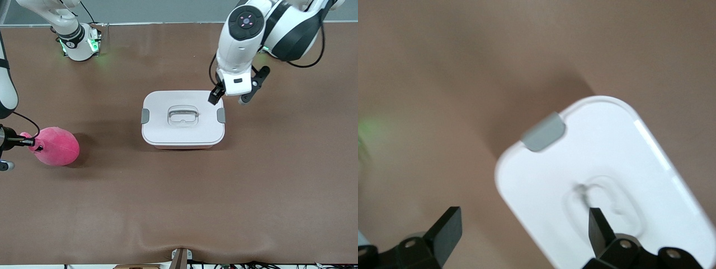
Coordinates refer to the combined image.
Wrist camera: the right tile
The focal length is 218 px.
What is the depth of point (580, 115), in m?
0.29
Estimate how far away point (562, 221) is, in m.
0.34
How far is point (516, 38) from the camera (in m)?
0.44
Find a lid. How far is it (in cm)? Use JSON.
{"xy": [621, 151], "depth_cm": 29.9}
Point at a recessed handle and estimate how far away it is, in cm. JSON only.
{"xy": [604, 203], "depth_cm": 31.9}
